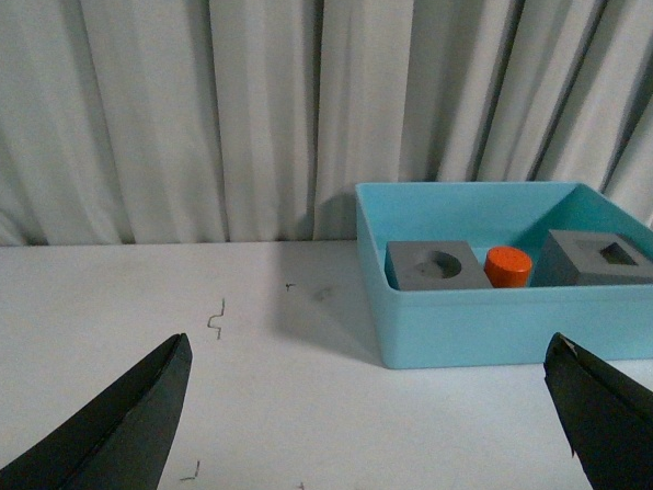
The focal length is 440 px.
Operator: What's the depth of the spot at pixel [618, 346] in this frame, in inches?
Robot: 17.1 in from the camera.
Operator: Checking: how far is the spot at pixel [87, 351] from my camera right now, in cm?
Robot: Depth: 44.8 cm.
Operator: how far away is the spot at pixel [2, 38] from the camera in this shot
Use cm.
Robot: About 44.9 cm.
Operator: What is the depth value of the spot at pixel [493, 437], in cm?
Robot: Its depth is about 37.0 cm.
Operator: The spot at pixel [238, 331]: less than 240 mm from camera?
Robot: No
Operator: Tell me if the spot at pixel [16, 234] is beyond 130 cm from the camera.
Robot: No
